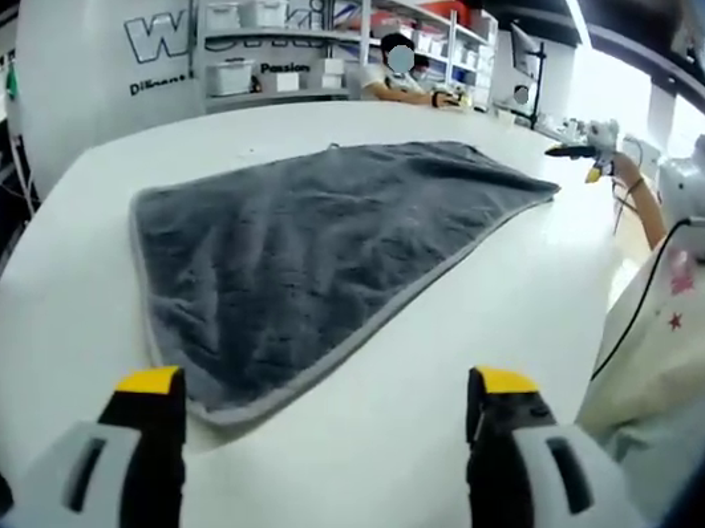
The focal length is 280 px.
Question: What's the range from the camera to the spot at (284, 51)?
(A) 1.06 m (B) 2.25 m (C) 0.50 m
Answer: B

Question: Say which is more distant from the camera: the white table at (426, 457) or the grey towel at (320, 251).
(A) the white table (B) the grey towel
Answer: B

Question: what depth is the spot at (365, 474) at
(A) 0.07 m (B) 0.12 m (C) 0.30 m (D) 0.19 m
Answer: B

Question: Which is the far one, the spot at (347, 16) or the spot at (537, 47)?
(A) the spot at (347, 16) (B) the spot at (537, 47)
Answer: A

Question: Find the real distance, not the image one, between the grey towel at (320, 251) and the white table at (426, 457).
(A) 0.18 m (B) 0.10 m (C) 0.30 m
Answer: A

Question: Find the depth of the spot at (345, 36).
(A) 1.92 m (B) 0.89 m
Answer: A

